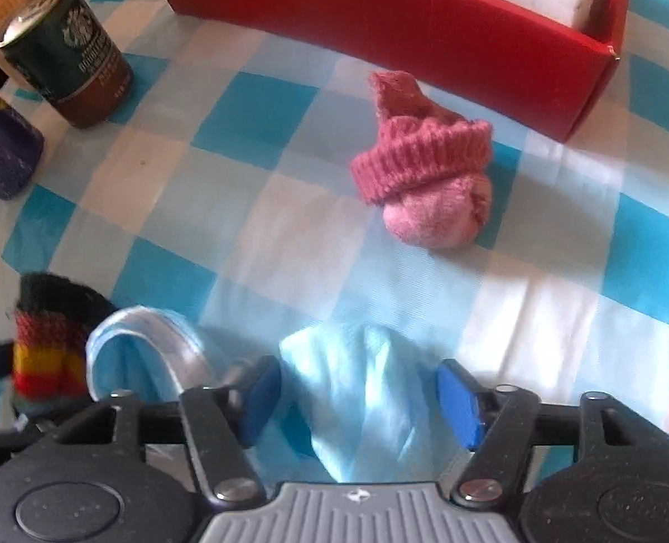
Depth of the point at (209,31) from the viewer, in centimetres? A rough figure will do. ~23 cm
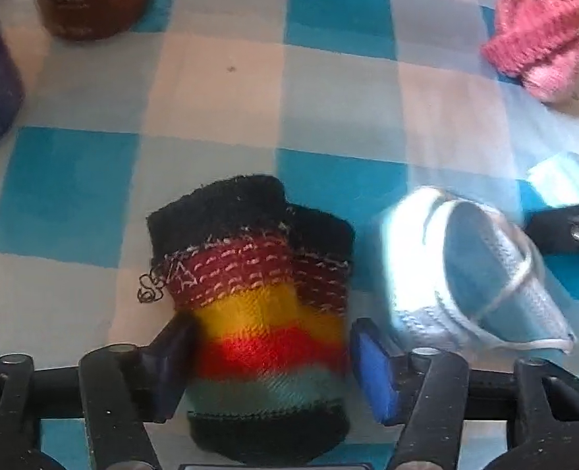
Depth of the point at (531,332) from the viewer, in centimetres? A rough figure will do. ~17 cm
